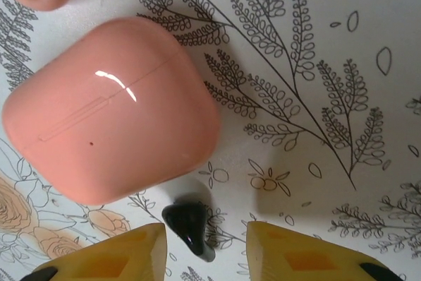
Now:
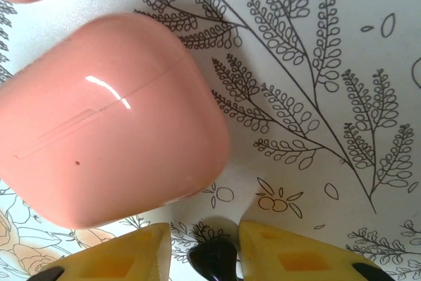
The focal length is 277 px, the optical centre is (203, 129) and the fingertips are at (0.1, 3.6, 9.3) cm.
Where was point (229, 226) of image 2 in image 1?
[226, 205]
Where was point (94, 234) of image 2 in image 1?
[105, 215]
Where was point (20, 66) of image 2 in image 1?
[40, 65]
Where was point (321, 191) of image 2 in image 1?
[306, 171]
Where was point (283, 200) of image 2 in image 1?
[272, 179]
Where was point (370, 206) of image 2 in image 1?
[350, 183]
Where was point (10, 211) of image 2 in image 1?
[31, 196]
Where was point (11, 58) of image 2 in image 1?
[33, 57]
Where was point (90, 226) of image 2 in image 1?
[104, 201]
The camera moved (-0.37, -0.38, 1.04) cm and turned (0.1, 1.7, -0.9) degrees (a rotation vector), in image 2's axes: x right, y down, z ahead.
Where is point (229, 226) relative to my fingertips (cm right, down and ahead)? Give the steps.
Same point in image 1: (226, 205)
Lens distortion: small
Corrected for the turn = (226, 205) rotated by (-0.1, -1.7, 0.9) degrees = (217, 206)
Shift in y = 206 − 226 = -20 px
Pixels from centre = 206 − 129 = 77 px
Depth = (focal length × move down − pixels from centre × move ahead) ÷ shift = (277 × (-0.38) − 77 × 1.04) ÷ (-20) = (-105.26 − 80.08) ÷ (-20) = -185.34 ÷ (-20) = 9.3 cm
Right of the camera = (x − centre x) × depth ÷ focal length = (229 − 203) × 9.3 ÷ 277 = 0.9 cm
Down from the camera = (y − centre y) × depth ÷ focal length = (226 − 129) × 9.3 ÷ 277 = 3.3 cm
Offset = (right, down, depth) − fingertips = (0.9, 3.3, 9.3) − (0.1, 3.6, 9.3) = (0.8, -0.3, 0.0) cm
Would closing now pinch that exact spot? yes
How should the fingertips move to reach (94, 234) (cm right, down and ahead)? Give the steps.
Same point in image 1: (105, 215)
Lens distortion: small
Corrected for the turn = (105, 215) rotated by (-0.1, -1.7, 0.9) degrees = (94, 215)
Shift in y = 215 − 234 = -19 px
Pixels from centre = 215 − 129 = 86 px
Depth = (focal length × move down − pixels from centre × move ahead) ÷ shift = (277 × (-0.38) − 86 × 1.04) ÷ (-19) = (-105.26 − 89.44) ÷ (-19) = -194.7 ÷ (-19) = 10.2 cm
Right of the camera = (x − centre x) × depth ÷ focal length = (94 − 203) × 10.2 ÷ 277 = -4.0 cm
Down from the camera = (y − centre y) × depth ÷ focal length = (234 − 129) × 10.2 ÷ 277 = 3.9 cm
Offset = (right, down, depth) − fingertips = (-4.0, 3.9, 10.2) − (0.1, 3.6, 9.3) = (-4.1, 0.3, 0.9) cm
Would closing now pinch that exact spot? maybe
